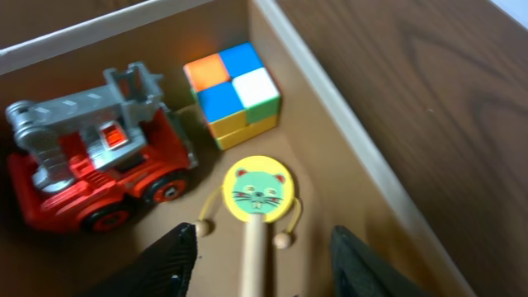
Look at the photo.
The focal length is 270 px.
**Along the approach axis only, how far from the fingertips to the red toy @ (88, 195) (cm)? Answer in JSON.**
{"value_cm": 4.4}

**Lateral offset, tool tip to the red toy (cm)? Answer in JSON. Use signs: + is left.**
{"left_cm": 9.1}

